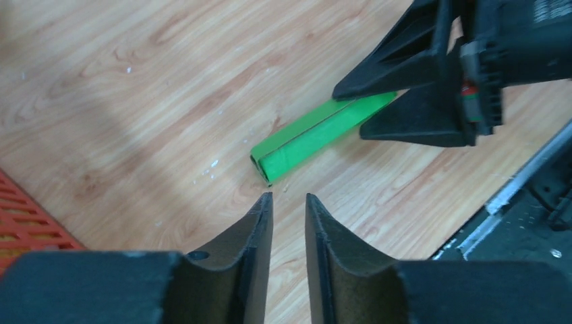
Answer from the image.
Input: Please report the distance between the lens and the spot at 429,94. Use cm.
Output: That's 23.2 centimeters.
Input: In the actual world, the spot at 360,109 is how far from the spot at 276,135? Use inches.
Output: roughly 2.6 inches
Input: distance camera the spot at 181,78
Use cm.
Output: Somewhere near 30.8 centimeters.
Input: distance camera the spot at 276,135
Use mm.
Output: About 213 millimeters.
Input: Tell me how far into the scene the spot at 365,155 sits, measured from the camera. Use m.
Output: Estimated at 0.306 meters.
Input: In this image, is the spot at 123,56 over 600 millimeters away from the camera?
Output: no
